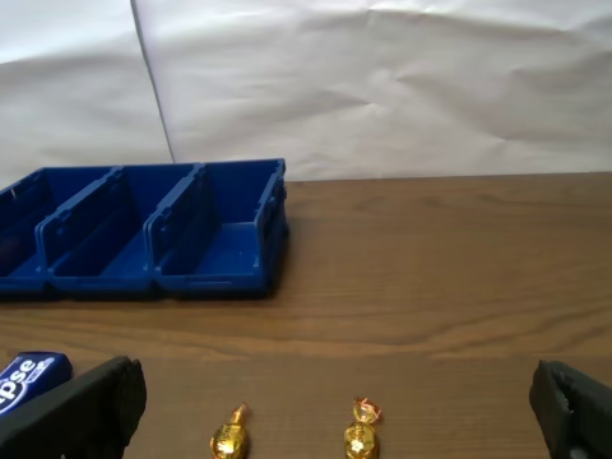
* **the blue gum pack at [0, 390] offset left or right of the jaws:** Left 229 mm.
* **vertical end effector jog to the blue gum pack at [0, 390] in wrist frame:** Down 148 mm.
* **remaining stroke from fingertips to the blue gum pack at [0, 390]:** 115 mm.
